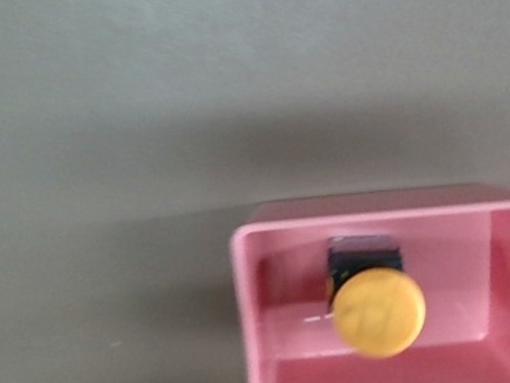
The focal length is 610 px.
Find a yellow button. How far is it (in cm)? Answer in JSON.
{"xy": [377, 310], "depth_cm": 25.5}
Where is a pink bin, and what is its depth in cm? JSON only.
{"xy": [482, 247], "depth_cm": 33.5}
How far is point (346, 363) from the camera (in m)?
0.34
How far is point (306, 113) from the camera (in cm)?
30.9
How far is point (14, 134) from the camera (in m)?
0.30
